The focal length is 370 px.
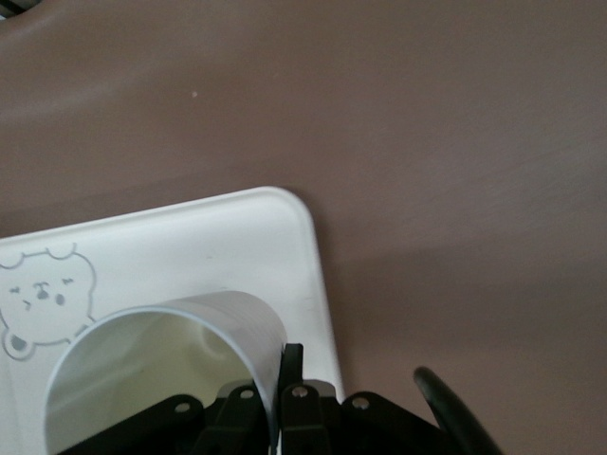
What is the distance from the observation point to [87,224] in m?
0.290

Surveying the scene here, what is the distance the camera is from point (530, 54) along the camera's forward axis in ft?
0.796

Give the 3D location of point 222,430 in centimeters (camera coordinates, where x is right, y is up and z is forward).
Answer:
(-2.1, -5.1, 9.2)

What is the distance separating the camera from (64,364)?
0.137 metres

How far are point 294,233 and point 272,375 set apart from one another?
144mm

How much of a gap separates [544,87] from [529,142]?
0.122 ft

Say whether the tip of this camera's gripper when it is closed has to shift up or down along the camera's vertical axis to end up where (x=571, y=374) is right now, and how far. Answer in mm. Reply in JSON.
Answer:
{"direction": "down", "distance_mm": 38}

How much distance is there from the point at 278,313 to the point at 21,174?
0.810ft

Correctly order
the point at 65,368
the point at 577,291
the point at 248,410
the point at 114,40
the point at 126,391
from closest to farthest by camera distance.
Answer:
the point at 248,410
the point at 65,368
the point at 126,391
the point at 577,291
the point at 114,40

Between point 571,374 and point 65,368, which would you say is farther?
point 571,374

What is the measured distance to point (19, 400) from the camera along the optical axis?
311 millimetres

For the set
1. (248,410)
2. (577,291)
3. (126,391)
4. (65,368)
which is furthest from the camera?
(577,291)

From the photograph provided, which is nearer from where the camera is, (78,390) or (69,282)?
(78,390)

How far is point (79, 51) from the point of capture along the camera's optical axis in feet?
0.963

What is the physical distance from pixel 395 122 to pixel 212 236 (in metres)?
0.157

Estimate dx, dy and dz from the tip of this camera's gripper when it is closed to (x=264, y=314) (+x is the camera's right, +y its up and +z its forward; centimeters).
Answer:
(-1.5, 0.7, 6.5)

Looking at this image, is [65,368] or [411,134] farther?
[411,134]

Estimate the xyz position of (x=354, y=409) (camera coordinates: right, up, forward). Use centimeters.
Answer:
(1.4, -5.3, 10.6)

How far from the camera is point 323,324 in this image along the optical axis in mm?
267

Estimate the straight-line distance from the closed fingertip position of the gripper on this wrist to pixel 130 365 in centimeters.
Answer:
7.1

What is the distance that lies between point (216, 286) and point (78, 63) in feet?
0.701

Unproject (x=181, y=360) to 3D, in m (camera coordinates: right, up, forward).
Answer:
(-0.068, -0.072, 0.200)

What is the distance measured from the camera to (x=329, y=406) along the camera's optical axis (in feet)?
0.383

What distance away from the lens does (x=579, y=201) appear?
0.241 metres

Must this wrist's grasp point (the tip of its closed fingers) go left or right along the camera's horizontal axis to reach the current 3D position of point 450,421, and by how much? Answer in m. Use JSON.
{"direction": "right", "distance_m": 0.067}

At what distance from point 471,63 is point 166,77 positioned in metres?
0.224

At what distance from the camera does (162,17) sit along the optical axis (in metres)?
0.282
